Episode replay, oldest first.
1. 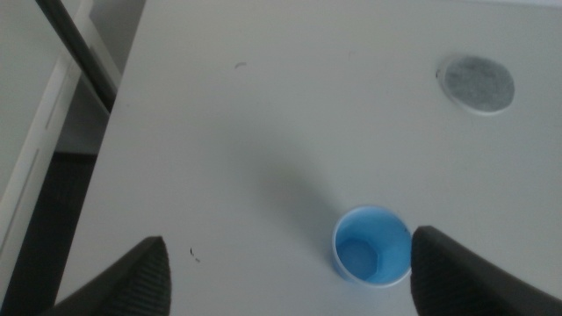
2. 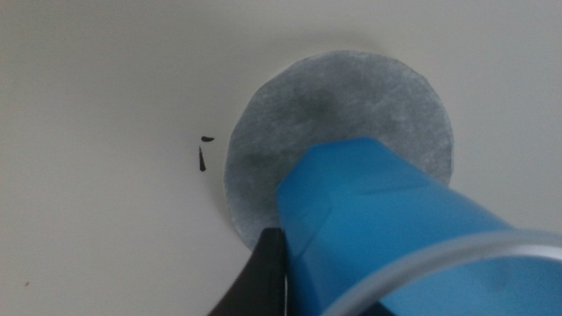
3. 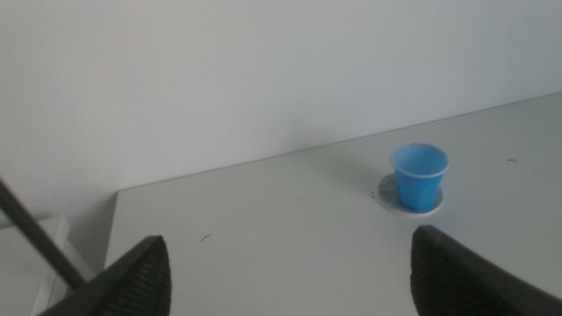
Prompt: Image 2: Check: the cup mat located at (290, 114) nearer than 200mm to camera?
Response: Yep.

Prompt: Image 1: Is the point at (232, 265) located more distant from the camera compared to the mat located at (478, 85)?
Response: Nope.

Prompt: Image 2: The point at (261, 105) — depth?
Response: 129mm.

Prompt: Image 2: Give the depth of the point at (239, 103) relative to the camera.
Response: 145mm.

